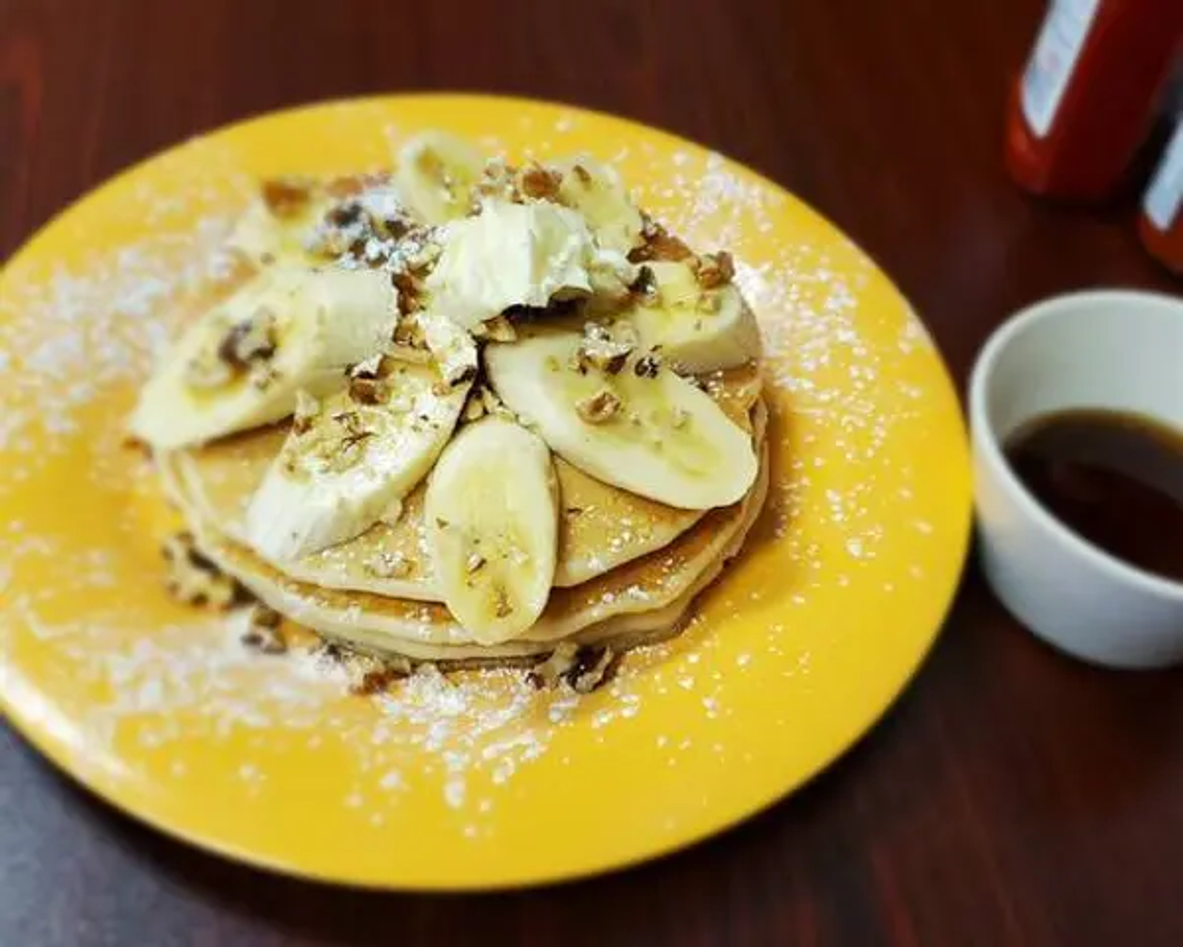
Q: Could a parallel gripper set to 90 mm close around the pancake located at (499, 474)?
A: no
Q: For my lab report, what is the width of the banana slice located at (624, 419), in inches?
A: roughly 1.2 in
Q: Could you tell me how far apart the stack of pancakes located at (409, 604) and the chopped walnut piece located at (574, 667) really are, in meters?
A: roughly 0.040 m
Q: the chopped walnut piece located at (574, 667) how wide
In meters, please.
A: roughly 0.012 m
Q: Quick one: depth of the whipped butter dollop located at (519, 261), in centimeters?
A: roughly 44.9 cm
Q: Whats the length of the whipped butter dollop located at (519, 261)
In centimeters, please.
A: roughly 4.5 cm
